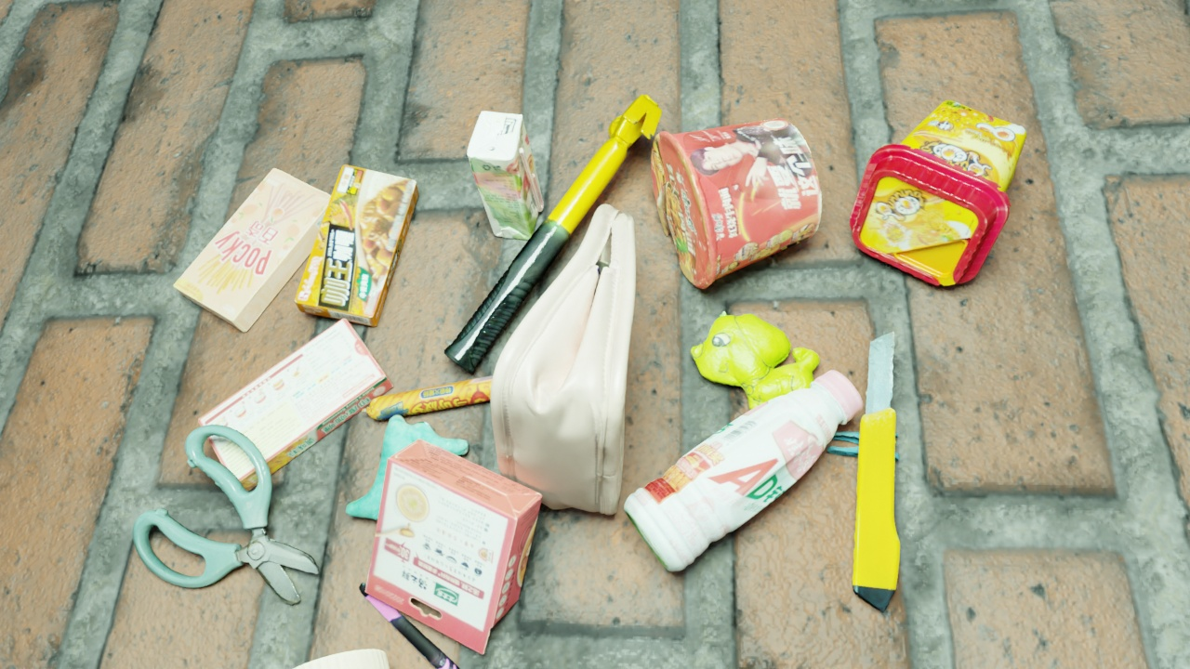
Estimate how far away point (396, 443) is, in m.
0.700
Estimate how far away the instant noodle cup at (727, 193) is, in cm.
73.2
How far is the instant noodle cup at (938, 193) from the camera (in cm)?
72.2
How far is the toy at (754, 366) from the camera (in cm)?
71.3
